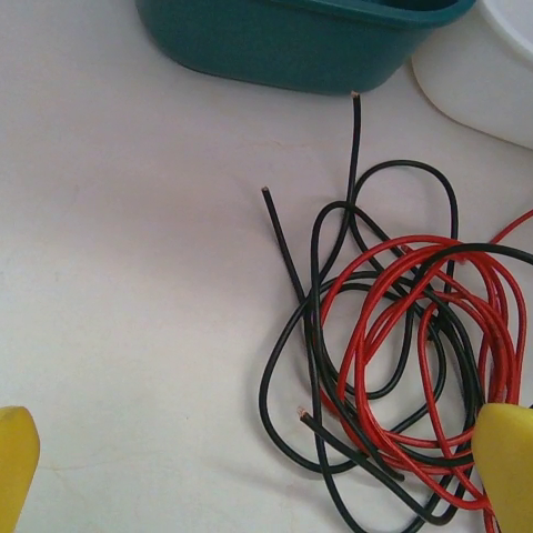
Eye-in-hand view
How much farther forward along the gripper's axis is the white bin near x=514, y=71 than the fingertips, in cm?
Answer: The white bin near x=514, y=71: 15.8 cm.
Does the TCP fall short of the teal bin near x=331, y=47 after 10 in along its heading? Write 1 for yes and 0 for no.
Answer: 0
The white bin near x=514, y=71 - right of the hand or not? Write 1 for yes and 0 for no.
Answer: 1
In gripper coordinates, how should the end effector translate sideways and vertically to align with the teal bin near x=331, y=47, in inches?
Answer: Shift 1.3 in right and 3.0 in up.
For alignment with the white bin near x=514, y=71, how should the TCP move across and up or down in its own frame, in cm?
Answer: It's 12.5 cm right and 6.6 cm up.
